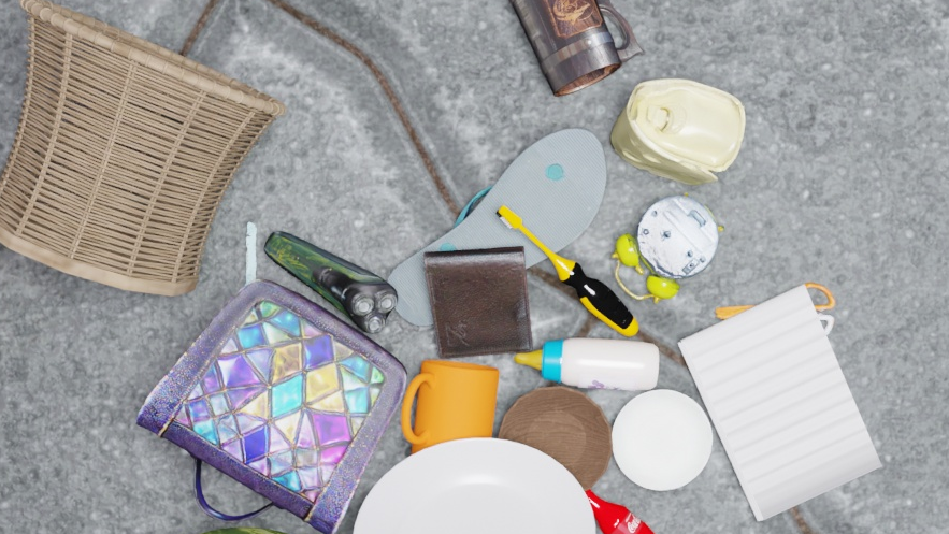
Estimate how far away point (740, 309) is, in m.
1.020
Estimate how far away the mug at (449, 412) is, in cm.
97.2
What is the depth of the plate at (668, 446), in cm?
102.2
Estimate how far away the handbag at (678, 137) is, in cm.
95.8
